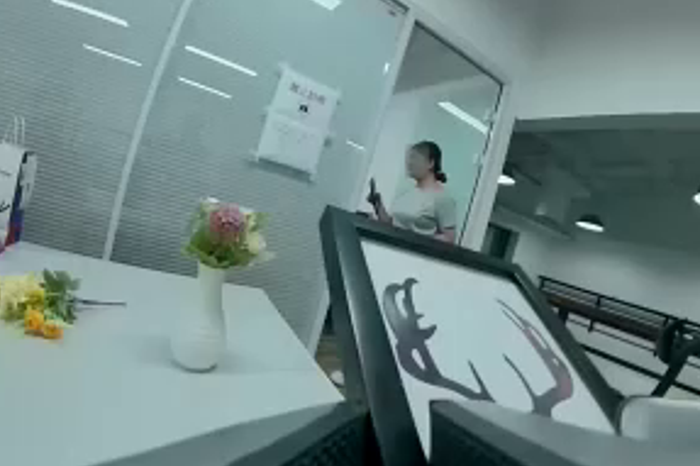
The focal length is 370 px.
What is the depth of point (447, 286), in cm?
18.1
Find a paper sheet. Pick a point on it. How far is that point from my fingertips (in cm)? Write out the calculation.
Where the fingertips would meet: pixel (417, 386), depth ≈ 11.0 cm
Paper sheet: pixel (303, 120), depth ≈ 183.8 cm
Ahead = object depth - fingertip depth = 183.8 - 11.0 = 172.8 cm
Right of the fingertips ≈ -46.5 cm
Down from the fingertips ≈ -55.0 cm
Straight-line distance = √(ahead² + right² + down²) = √(172.8² + (-46.5)² + (-55.0)²) = 187.2 cm
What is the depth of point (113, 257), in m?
1.43
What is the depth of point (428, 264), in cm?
19.0
